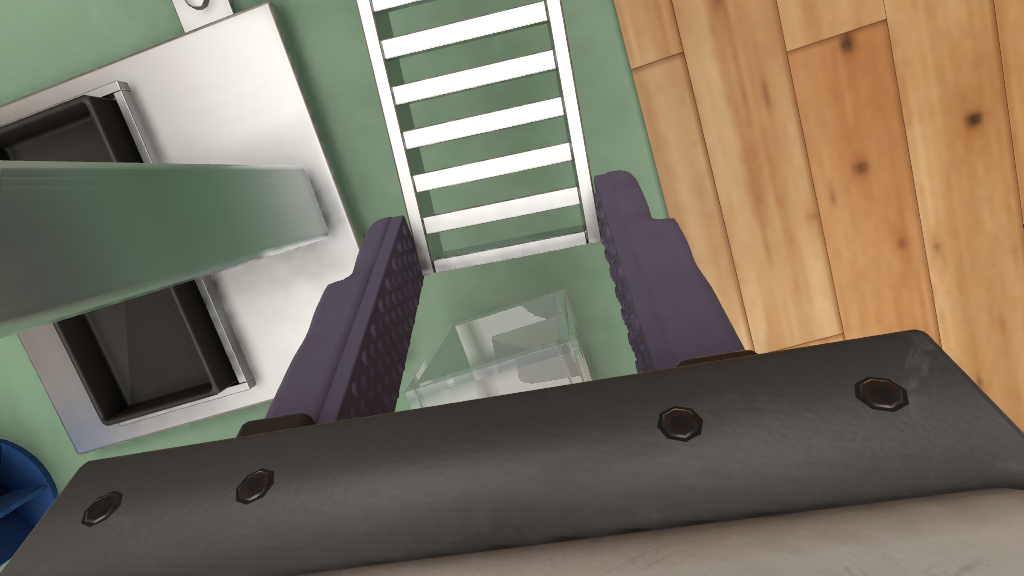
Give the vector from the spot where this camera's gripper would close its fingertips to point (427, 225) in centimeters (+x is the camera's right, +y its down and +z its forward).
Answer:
(-2.2, 0.0, -0.1)

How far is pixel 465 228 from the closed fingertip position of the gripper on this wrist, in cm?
8.6

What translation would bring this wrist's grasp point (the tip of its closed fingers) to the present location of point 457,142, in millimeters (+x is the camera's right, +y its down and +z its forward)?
(-21, -44, 76)

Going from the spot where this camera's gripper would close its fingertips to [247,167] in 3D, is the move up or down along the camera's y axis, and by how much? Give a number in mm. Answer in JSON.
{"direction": "up", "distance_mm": 23}

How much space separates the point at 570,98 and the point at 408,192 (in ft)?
0.165

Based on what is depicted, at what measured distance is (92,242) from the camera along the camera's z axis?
115 millimetres

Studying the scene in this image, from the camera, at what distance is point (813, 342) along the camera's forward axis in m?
0.998

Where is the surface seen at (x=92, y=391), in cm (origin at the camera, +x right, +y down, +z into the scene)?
(-18.5, 4.6, 23.7)

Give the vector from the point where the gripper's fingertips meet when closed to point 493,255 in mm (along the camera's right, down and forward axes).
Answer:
(-3, 8, -1)

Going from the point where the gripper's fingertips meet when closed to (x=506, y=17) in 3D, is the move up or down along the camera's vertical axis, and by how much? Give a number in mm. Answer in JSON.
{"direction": "up", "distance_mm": 52}

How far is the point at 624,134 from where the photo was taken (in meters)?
0.222

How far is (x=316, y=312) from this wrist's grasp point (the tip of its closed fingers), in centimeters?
5.8

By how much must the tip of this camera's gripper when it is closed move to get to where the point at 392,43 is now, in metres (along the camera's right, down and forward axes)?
(-0.029, -0.047, -0.011)

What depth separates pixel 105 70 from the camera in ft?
0.735

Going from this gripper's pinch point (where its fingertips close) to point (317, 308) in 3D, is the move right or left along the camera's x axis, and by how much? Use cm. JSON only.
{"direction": "left", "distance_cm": 4.1}

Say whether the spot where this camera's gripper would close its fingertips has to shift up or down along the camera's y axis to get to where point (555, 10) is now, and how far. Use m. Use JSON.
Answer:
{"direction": "up", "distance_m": 0.053}

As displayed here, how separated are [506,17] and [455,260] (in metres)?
0.065

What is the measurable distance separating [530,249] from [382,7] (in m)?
0.074

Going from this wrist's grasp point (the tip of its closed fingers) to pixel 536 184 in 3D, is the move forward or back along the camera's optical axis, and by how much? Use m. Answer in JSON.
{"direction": "forward", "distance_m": 0.077}

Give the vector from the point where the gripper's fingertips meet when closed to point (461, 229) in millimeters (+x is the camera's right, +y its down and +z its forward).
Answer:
(-20, -8, 84)
